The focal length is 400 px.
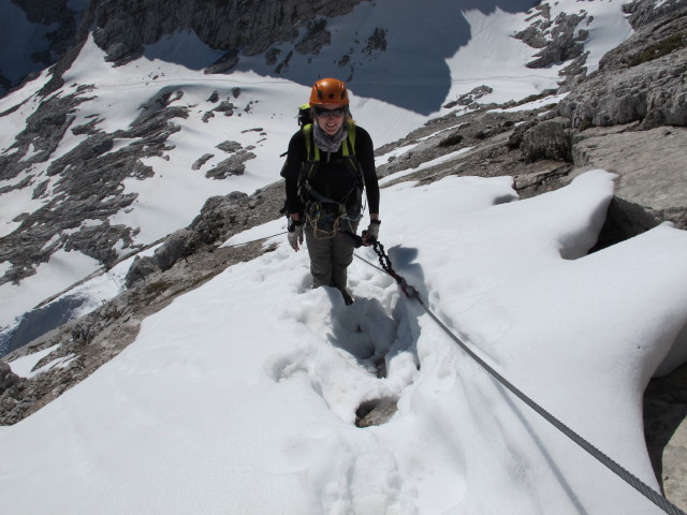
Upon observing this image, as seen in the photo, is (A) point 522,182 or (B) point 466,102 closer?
(A) point 522,182

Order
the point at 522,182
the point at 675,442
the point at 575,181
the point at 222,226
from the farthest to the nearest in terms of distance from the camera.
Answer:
the point at 222,226
the point at 522,182
the point at 575,181
the point at 675,442

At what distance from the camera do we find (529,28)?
243 feet

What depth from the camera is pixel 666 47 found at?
32.0ft

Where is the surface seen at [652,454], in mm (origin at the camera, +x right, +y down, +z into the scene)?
(1932, 1233, 2531)

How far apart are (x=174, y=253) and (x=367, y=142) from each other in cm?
1208

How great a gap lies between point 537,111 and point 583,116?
55.4 feet

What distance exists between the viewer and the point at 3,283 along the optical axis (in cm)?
5231

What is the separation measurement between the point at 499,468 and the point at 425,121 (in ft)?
211

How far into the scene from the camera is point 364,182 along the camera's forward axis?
538 cm

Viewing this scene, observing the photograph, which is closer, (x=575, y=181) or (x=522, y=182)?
(x=575, y=181)

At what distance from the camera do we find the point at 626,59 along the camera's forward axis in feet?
39.7

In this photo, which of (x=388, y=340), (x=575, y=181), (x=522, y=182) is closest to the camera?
(x=388, y=340)

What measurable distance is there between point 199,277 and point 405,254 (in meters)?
7.50

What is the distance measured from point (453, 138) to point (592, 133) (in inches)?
503

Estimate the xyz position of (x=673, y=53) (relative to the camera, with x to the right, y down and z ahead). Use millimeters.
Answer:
(6886, -4266, 8438)

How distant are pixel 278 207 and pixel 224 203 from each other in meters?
6.19

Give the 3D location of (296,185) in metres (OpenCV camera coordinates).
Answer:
(-0.61, -0.95, 5.29)

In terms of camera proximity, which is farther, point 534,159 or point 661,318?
point 534,159

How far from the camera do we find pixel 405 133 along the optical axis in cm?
6125

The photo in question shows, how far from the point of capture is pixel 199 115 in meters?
76.1

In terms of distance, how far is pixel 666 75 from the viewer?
22.4 ft

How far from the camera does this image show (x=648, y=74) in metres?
7.18
